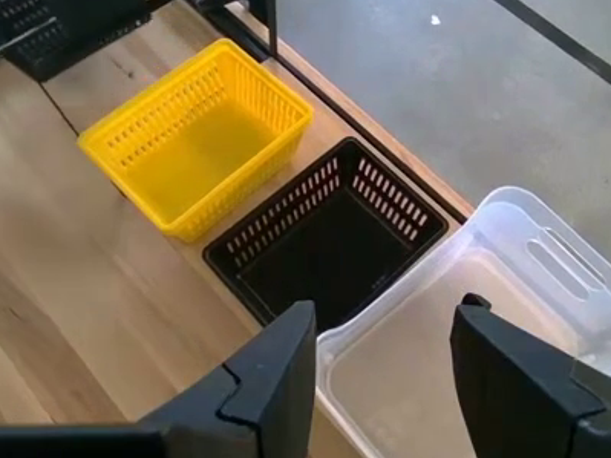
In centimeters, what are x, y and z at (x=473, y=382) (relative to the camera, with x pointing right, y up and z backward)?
(3.1, -2.8, -8.9)

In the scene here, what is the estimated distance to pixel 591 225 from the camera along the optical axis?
55.56 inches

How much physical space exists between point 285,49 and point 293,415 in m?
0.55

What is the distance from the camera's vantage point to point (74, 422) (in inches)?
16.39

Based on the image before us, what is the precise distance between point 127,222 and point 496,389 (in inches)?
18.15

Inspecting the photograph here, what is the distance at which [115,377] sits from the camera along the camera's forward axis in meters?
0.43

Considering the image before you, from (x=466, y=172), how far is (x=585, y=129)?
458 mm

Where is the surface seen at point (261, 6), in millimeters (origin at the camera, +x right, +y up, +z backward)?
(-51, 260, -590)

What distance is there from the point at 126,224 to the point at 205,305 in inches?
4.56

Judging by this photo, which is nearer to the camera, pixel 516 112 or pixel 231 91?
pixel 231 91

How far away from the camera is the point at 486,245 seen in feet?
1.42

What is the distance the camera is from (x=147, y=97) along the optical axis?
0.45 m

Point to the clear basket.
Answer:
(515, 287)

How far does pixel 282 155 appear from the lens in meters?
0.47

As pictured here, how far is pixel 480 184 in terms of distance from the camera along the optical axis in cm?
146.7

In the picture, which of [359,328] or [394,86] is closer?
[359,328]

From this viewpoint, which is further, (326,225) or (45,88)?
(45,88)

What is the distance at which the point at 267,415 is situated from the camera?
0.06 metres
